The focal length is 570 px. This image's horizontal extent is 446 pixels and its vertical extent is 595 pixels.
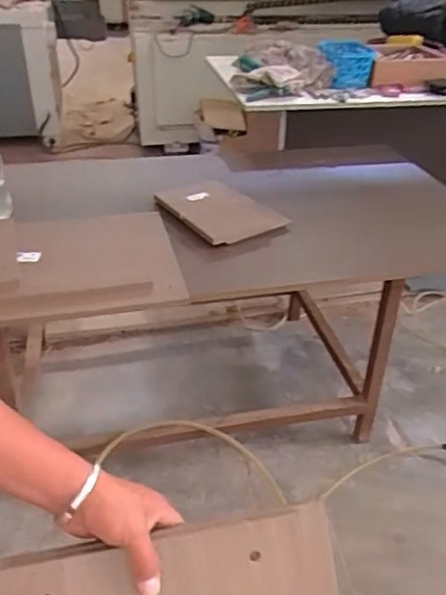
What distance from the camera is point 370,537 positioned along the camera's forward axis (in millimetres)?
1452

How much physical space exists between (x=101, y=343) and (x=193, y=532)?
4.870ft

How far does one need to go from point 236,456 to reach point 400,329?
85.1cm

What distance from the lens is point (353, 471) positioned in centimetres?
158.0

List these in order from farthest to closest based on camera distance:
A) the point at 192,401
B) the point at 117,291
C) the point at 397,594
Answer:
the point at 192,401
the point at 397,594
the point at 117,291

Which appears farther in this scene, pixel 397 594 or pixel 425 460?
pixel 425 460

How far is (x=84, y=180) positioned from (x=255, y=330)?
0.819 metres

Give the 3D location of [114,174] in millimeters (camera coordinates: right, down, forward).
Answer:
(-308, -349, 1609)

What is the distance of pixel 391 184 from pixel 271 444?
842 mm

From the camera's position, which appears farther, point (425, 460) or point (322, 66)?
point (322, 66)

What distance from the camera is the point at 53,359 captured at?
1.927m

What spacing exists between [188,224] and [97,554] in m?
0.937

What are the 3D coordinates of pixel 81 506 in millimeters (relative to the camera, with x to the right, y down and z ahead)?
(-129, 191, 530)

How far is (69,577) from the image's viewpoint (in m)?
0.535

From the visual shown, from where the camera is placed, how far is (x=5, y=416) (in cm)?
51.2

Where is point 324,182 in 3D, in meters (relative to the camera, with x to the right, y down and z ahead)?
(0.304, -0.348, 1.710)

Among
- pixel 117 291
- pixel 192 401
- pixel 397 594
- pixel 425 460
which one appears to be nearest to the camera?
pixel 117 291

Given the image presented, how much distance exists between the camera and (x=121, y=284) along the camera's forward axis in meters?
1.153

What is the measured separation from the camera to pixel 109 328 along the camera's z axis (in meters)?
2.031

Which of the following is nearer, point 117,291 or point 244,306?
point 117,291

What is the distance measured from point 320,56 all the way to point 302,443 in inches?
49.50

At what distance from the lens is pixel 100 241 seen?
1.354 metres

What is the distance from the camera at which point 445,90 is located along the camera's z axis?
192.6 cm
